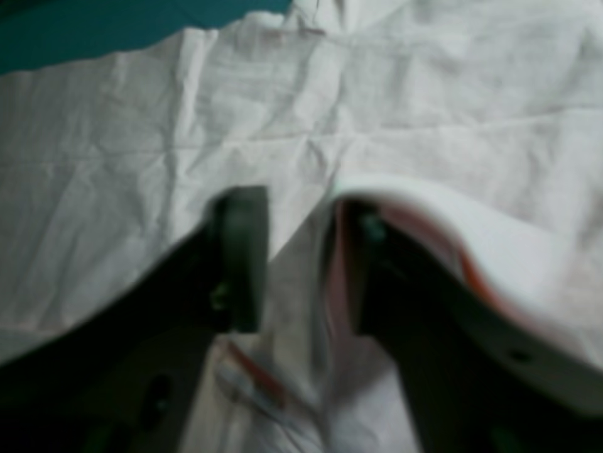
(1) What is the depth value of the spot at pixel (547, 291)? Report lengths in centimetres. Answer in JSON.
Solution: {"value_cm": 17}
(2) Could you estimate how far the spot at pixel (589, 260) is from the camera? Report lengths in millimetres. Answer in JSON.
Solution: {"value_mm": 172}
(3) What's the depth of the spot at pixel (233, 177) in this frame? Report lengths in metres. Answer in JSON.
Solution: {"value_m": 0.26}
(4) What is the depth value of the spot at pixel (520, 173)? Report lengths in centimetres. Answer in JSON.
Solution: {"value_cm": 20}
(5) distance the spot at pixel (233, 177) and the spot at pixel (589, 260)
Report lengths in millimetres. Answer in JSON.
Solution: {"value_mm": 223}
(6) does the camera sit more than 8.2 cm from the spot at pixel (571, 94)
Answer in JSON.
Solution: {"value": true}
